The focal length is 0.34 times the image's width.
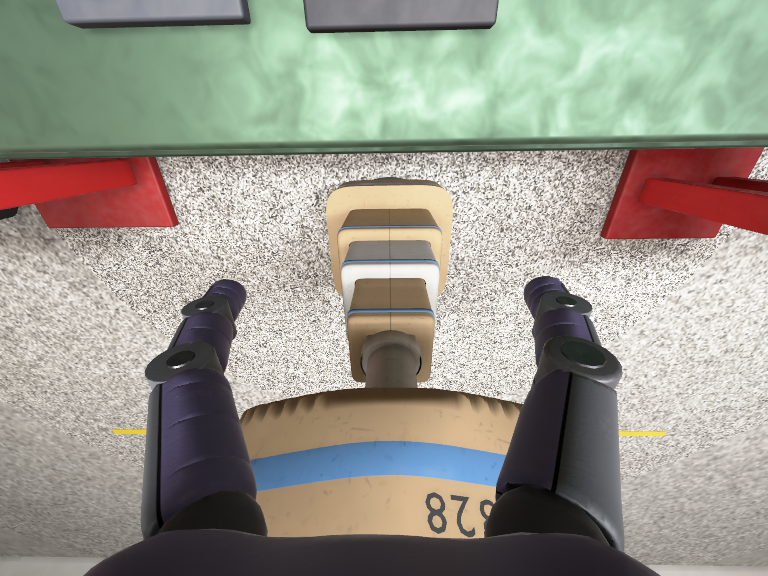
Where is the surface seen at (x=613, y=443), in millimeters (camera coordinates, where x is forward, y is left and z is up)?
(61, -49, -33)

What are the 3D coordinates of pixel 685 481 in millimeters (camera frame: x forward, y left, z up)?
(2292, -2439, -1565)

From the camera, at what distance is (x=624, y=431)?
2.006m

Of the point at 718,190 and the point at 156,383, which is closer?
the point at 156,383

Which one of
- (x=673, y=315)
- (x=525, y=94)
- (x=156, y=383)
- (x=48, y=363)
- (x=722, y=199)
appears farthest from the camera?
(x=48, y=363)

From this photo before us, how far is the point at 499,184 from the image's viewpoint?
125.2 cm

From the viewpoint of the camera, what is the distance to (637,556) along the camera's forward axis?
2932mm

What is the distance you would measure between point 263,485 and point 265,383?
172.5cm

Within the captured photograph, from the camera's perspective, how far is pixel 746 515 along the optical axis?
2.523 metres

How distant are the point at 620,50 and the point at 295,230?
123.8 cm

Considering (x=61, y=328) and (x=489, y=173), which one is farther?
(x=61, y=328)

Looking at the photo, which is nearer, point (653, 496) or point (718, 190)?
point (718, 190)

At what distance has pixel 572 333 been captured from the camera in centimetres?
9.0

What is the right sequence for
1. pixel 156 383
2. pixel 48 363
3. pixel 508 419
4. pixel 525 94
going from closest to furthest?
1. pixel 156 383
2. pixel 508 419
3. pixel 525 94
4. pixel 48 363

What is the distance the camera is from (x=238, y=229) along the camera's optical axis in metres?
1.366

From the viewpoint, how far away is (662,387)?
1810 millimetres

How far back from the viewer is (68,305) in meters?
1.585

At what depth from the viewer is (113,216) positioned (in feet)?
4.247

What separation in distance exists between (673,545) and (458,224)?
407.7cm

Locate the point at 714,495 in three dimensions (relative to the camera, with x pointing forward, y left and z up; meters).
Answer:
(2.381, -2.777, -1.743)

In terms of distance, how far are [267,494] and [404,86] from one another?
0.517 metres

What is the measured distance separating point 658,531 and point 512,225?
3539mm

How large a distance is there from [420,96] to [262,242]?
1.197 metres
